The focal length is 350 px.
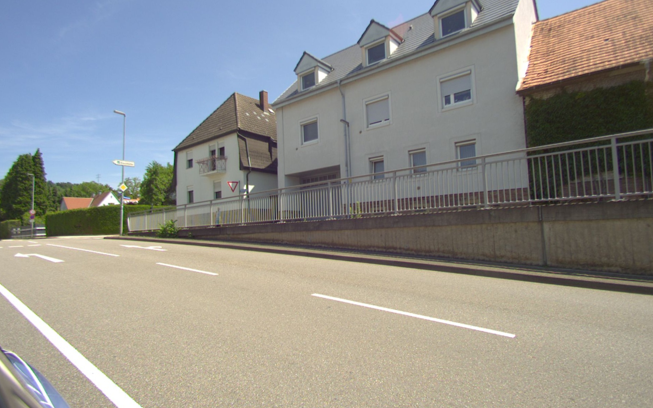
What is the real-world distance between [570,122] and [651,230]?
736 cm

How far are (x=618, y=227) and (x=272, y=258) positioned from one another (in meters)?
8.16

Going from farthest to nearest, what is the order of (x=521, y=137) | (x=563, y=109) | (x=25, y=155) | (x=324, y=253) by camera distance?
(x=25, y=155) → (x=521, y=137) → (x=563, y=109) → (x=324, y=253)

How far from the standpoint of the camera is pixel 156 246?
630 inches

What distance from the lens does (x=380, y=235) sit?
1057 centimetres

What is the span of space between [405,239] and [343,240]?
2205 mm

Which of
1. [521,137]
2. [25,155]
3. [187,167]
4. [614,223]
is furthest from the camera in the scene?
[25,155]

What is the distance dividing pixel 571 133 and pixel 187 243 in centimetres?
1576

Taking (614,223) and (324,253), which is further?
(324,253)

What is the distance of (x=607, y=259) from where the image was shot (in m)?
7.19

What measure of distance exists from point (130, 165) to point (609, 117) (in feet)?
84.4

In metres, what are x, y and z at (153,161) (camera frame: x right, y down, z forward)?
(-19.96, -4.71, 40.23)

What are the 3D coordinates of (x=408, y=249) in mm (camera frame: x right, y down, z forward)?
(2278, 1246, 9995)

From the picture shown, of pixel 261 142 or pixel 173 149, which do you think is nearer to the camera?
pixel 261 142

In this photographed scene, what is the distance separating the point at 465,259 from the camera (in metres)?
8.83

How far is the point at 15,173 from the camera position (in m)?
58.6

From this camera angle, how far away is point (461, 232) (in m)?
9.04

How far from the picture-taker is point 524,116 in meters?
14.0

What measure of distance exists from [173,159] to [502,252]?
2755 cm

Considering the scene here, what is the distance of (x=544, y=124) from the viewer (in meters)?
13.2

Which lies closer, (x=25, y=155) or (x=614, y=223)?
(x=614, y=223)

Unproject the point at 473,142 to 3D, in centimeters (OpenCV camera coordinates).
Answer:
(620, -253, 1520)

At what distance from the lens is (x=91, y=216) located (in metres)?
35.2
